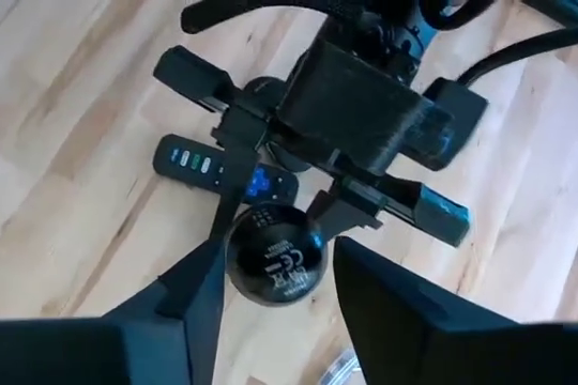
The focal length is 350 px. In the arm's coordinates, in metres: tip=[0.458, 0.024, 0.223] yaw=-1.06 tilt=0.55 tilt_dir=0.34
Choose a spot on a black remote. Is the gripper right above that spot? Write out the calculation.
Black remote: pixel (186, 162)
Going straight down, the gripper lands at: (241, 253)
Offset right in the image ≈ -0.053 m
Offset up in the image ≈ 0.084 m
Image right, in the arm's axes = (cos(yaw), sin(yaw)) = (cos(-1.06), sin(-1.06)) = (0.489, -0.872)
Image up, in the arm's axes = (-sin(yaw), cos(yaw)) = (0.872, 0.489)
Move = offset right × image right + offset up × image up = -0.053 × (0.489, -0.872) + 0.084 × (0.872, 0.489) = (0.047, 0.087) m
Target = tip + move = (0.458, 0.024) + (0.047, 0.087) = (0.505, 0.111) m
Length of the move = √(0.047² + 0.087²) = 0.099 m
Lined up (within 0.02 m)? 0.099 ≥ 0.02, so no
